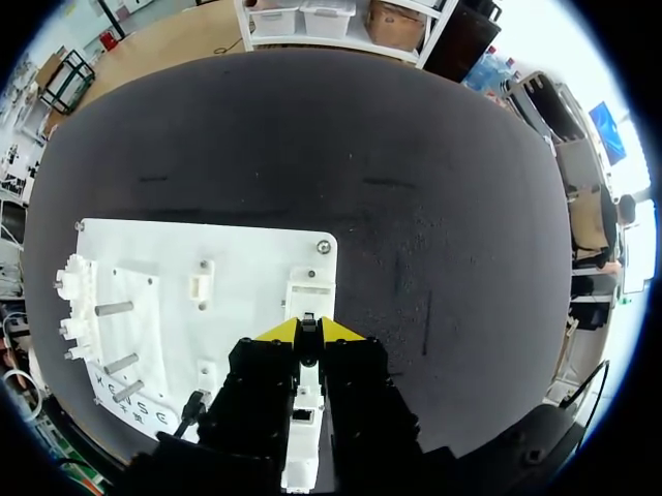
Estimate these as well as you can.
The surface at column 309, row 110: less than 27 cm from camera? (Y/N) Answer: Y
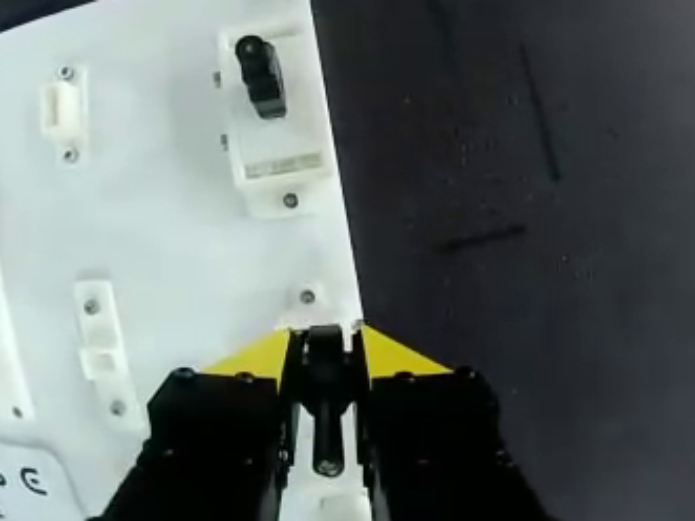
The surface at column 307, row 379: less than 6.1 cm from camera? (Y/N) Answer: N
